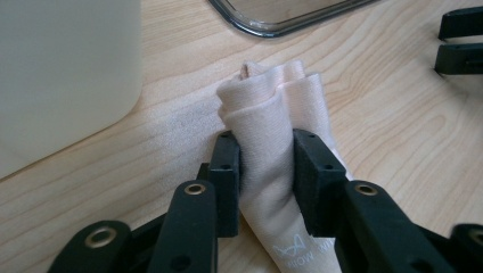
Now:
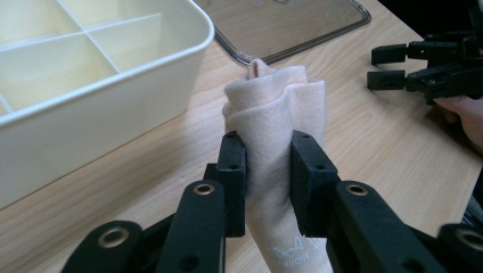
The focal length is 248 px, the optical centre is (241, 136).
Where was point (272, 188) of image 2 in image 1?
moved
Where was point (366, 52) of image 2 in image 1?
[429, 21]
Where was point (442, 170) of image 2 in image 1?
out of view
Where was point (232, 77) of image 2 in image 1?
[226, 54]
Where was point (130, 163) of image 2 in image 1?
[0, 224]
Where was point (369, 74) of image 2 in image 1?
[442, 50]
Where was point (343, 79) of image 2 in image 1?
[399, 59]
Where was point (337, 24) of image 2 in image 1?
out of view
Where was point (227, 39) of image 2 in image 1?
out of view
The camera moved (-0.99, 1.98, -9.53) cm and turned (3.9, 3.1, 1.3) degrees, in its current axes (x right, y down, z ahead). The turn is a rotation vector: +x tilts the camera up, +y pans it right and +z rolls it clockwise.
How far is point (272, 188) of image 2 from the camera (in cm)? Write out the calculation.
Match in image 1: it moved, so can't triangulate
Estimated depth ≈ 9.3 cm
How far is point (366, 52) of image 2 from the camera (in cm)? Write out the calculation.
Match in image 1: (429, 21)
Lens distortion: small
Without the rotation = (429, 21) rotated by (-3.9, -3.1, -1.3) degrees = (402, 41)
Disparity in x = 402 − 366 = 36 px
Pixels from centre = 402 − 241 = 161 px
Depth = (focal length × move right − pixels from centre × move ahead) ÷ disparity = (248 × (-0.99) − 161 × (-9.53)) ÷ 36 = (-245.52 − (-1534.33)) ÷ 36 = 1288.81 ÷ 36 = 35.8 cm
